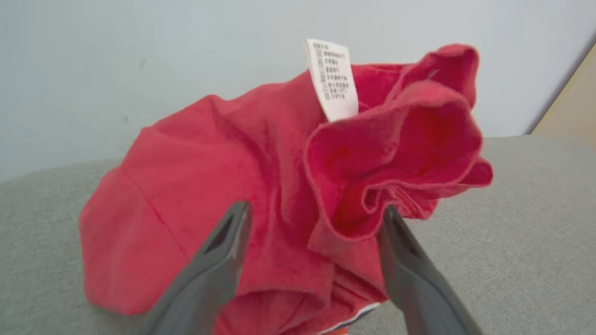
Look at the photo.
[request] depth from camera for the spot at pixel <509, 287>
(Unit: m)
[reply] It's about 0.207 m away.
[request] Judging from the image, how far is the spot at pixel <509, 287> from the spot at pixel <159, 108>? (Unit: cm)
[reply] It's about 48.8 cm.
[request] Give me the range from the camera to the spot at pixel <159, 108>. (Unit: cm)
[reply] I'd estimate 48.8 cm.
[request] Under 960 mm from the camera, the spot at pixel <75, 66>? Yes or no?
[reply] yes
